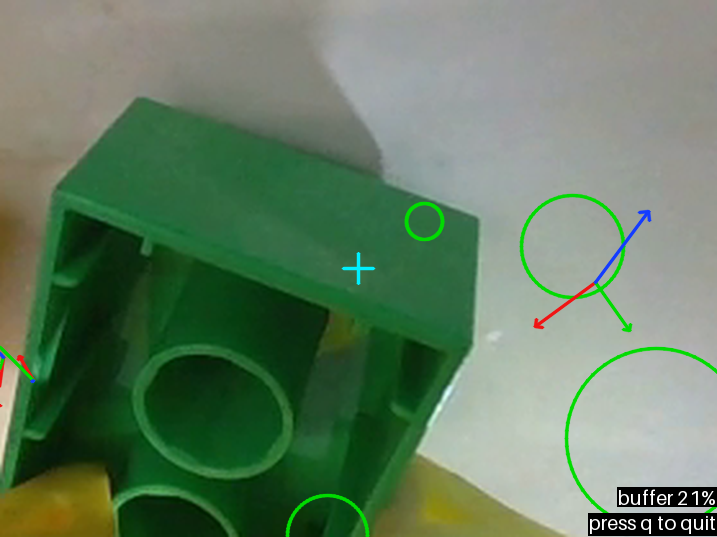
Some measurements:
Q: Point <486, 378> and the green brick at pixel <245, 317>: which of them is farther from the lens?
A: point <486, 378>
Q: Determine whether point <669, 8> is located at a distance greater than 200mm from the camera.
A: no
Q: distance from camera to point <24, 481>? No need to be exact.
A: roughly 87mm
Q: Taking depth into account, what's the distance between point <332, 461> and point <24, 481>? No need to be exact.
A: roughly 27mm
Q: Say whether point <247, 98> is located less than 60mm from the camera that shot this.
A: no
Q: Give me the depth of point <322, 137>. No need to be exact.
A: roughly 92mm
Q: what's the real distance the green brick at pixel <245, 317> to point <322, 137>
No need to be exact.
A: roughly 22mm
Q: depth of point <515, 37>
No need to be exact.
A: roughly 87mm
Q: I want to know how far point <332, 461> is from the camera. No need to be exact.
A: roughly 91mm
